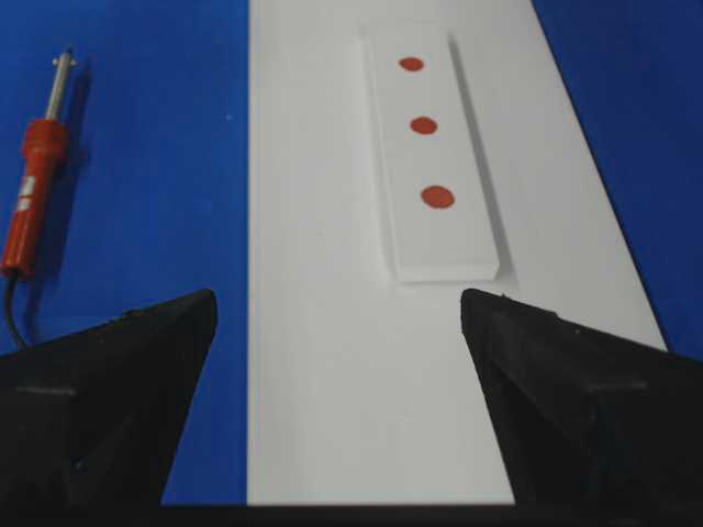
Prompt: Is point x=341, y=94 more distant from the camera than 83 centimetres? (yes/no)
Response: No.

Prompt: Distance from camera to point x=580, y=65: does it exceed 100 centimetres? (yes/no)
Response: No.

Prompt: Point x=394, y=413: more than 17 centimetres from the lens or not? (yes/no)
Response: Yes.

Prompt: Is point x=393, y=295 at less than 20 centimetres from the camera? (yes/no)
Response: No.

Prompt: How far apart, point to point, are point x=414, y=266 and point x=394, y=413? Round it. Spell it out.
Response: Nine centimetres.

Prompt: What distance separates point x=218, y=282 from the camera? Round it. Spell it out.
Response: Thirty-nine centimetres.

Prompt: Tell me how far into the scene point x=235, y=282 sits, measured from the camera. Round it. Spell it out.
Response: Thirty-nine centimetres.

Prompt: depth from camera for point x=414, y=266
Round it. Spell it out.
Response: Thirty-nine centimetres.

